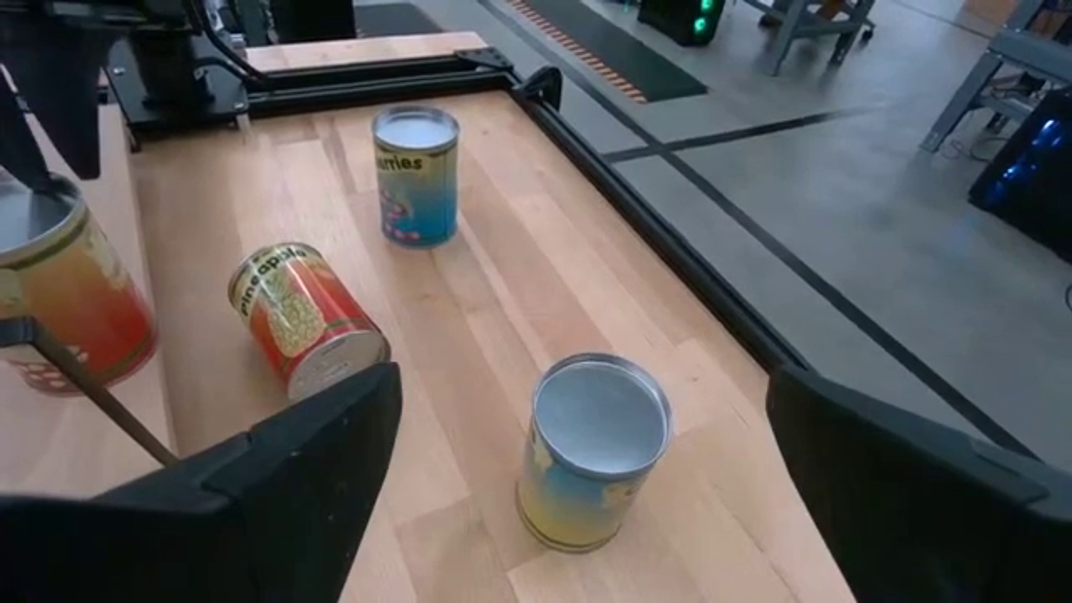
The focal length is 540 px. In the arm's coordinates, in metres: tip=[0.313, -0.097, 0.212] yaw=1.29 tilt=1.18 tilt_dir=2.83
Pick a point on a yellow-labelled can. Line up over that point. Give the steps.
Yellow-labelled can: pixel (597, 444)
Spot straight below the gripper: below the image
Gap right in the image ≈ 0.030 m
Gap up in the image ≈ 0.070 m
Image right, in the arm's axes = (cos(yaw), sin(yaw)) = (cos(1.29), sin(1.29)) = (0.277, 0.961)
Image up, in the arm's axes = (-sin(yaw), cos(yaw)) = (-0.961, 0.277)
Move = gap right · image right + gap up · image up = 0.030 · (0.277, 0.961) + 0.070 · (-0.961, 0.277) = (-0.059, 0.048) m
New position = tip + move = (0.313, -0.097) + (-0.059, 0.048) = (0.254, -0.049) m
Length of the move = √((-0.059)² + 0.048²) = 0.076 m
Lined up already (within 0.02 m)? 0.076 ≥ 0.02, so no
